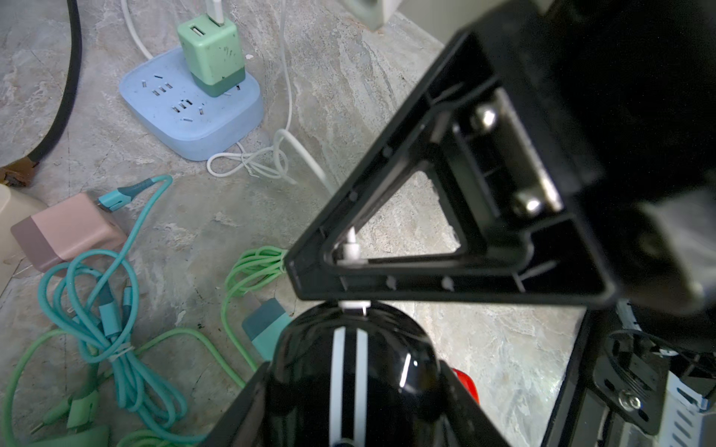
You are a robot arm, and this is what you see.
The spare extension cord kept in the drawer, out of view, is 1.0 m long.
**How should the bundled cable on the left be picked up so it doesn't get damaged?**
Grip the whole coil gently near its tie rather than tugging on one end.

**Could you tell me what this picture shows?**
A black robotic gripper hovers over a grey, stone-patterned surface scattered with coiled cables, chargers and a power strip.

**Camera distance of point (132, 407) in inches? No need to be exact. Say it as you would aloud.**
six inches

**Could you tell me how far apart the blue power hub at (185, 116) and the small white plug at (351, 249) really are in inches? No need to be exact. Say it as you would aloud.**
nine inches

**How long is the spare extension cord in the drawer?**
The spare extension cord is 1.0 m long.

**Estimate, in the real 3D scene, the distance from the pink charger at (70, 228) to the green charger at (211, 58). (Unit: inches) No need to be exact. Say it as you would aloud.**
six inches

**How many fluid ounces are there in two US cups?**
16 fluid ounces

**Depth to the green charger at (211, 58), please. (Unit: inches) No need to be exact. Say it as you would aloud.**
eight inches

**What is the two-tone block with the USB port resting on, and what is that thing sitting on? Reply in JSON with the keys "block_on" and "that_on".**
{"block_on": "light blue power strip", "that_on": "grey stone-patterned surface"}

